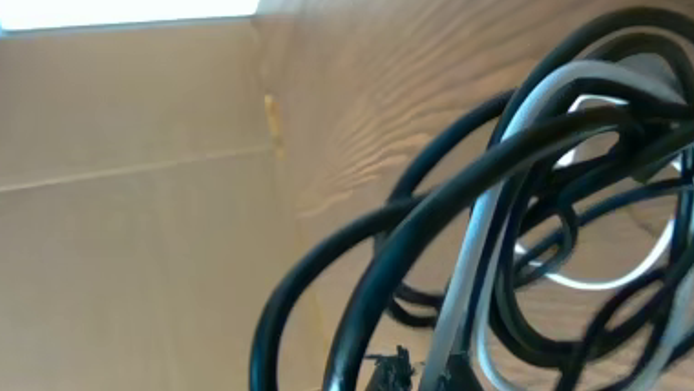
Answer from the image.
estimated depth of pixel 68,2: 83 centimeters
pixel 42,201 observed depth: 85 centimeters
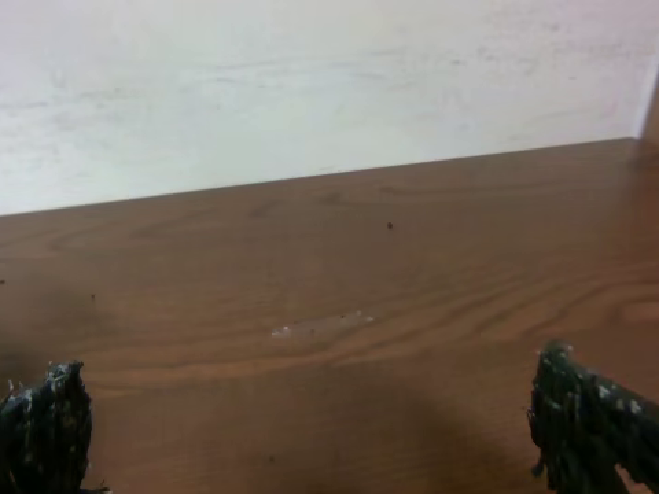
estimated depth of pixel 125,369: 33 centimeters
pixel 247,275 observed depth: 43 centimeters
